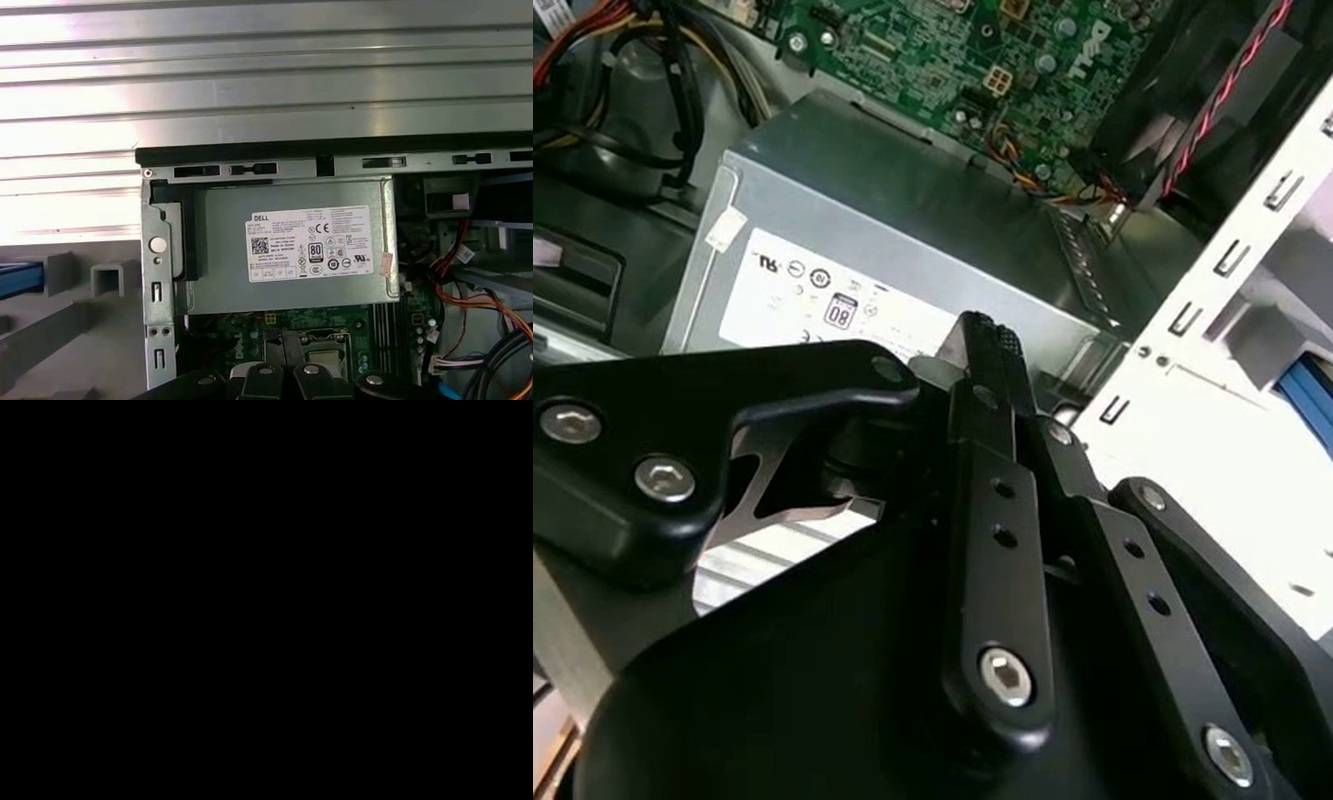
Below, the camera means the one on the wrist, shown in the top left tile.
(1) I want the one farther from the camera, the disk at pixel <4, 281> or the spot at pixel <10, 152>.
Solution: the spot at pixel <10, 152>
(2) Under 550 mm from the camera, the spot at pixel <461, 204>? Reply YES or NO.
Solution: YES
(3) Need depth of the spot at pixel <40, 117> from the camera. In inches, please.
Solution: 14.8 in
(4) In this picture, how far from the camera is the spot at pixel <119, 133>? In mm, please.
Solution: 379 mm
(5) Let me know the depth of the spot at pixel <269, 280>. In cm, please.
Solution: 22.1 cm
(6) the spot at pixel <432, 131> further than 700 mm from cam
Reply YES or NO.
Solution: NO
